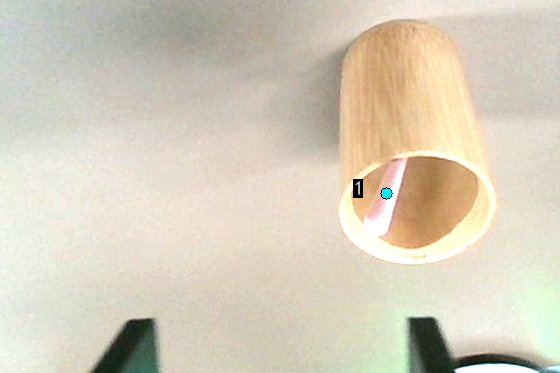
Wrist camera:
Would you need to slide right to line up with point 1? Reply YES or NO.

YES

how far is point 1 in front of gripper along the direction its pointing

19.5 cm

